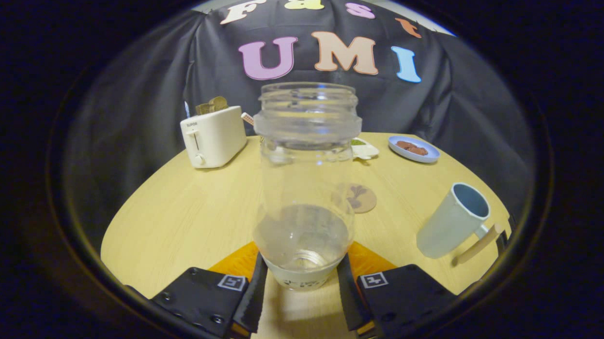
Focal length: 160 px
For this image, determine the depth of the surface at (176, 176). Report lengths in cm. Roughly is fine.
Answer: 34
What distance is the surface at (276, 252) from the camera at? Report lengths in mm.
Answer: 79
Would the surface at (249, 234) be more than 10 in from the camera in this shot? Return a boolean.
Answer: False
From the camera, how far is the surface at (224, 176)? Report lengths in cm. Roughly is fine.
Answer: 33
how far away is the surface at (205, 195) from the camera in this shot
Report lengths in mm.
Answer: 271
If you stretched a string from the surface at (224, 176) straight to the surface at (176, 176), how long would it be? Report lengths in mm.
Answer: 171
